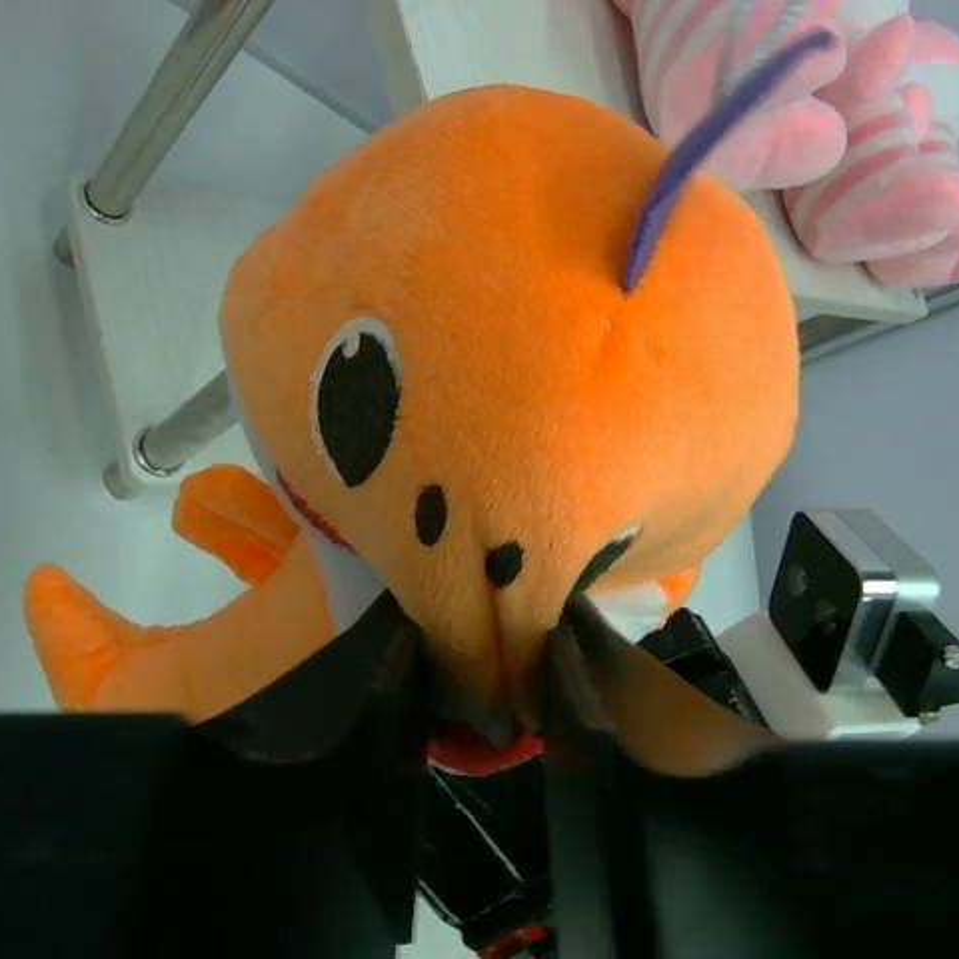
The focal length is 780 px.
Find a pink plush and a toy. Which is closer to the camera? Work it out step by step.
Pink plush: at (790, 140), depth ≈ 31.9 cm
Toy: at (514, 378), depth ≈ 10.8 cm
Depths: 10.8 < 31.9
Closer: toy
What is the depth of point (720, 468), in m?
0.121
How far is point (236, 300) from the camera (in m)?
0.132
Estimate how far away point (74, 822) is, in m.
0.032
